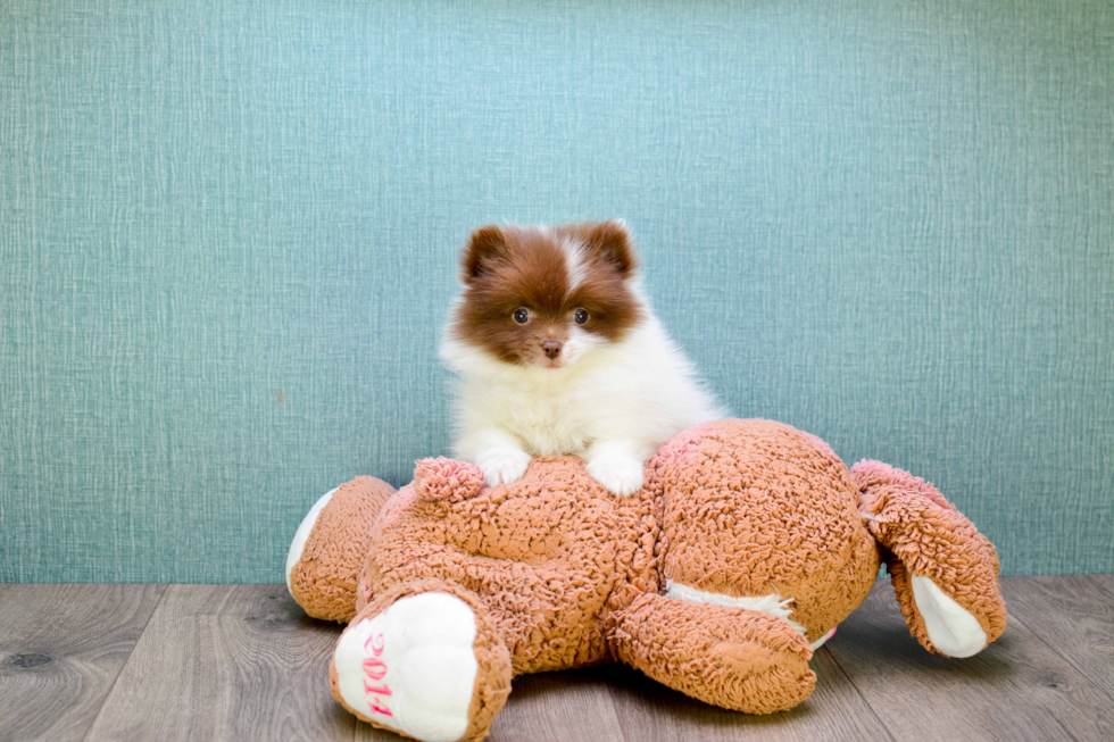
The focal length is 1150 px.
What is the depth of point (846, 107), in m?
0.799
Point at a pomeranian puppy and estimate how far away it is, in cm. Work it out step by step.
Location: (564, 355)
Edges: (480, 227), (641, 484)
Span in the image = √((641 - 480)² + (484 - 227)²) = 303 px
True span ≈ 17.5 cm
Distance from the camera = focal length × true span / span in the image = 1150 × 17.5 / 303 = 66.4 cm
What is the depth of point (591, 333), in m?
0.653
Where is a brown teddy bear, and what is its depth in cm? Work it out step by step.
Location: (628, 573)
Edges: (298, 601), (991, 550)
Span in the image = √((991 - 298)² + (601 - 550)²) = 695 px
True span ≈ 37.0 cm
Distance from the camera = focal length × true span / span in the image = 1150 × 37.0 / 695 = 61.2 cm
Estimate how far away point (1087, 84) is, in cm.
80.4
